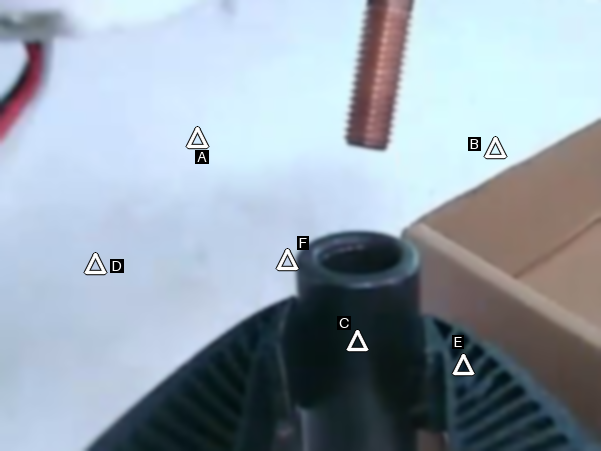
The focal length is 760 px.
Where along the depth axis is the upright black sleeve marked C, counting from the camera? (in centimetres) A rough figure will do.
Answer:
~11 cm
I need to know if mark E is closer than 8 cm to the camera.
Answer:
nope
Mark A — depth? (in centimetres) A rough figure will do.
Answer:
~34 cm
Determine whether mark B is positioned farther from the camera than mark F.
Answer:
yep
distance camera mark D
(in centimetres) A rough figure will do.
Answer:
~27 cm
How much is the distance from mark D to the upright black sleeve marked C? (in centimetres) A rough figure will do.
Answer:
~17 cm
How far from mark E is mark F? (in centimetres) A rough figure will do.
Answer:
~15 cm
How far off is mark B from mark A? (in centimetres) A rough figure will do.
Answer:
~13 cm
